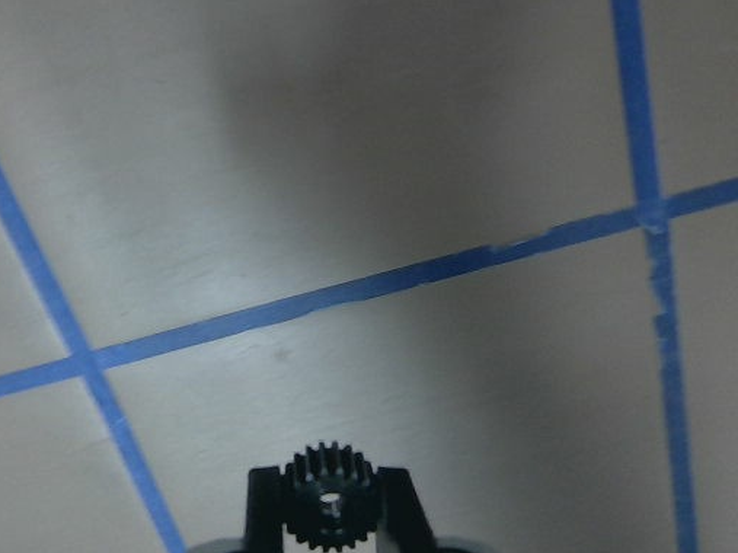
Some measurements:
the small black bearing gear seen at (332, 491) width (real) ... 20 mm
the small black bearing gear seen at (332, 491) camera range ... 146 mm
